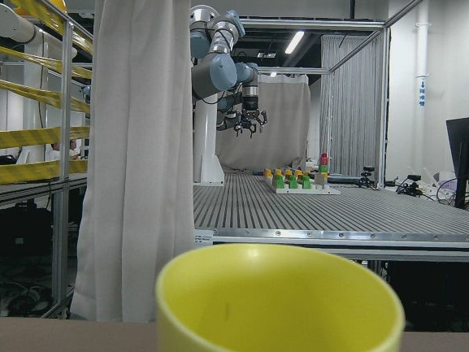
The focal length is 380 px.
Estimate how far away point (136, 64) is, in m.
0.866
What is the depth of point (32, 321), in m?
0.364
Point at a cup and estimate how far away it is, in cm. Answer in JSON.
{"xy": [228, 297], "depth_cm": 16.4}
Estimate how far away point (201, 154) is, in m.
2.012
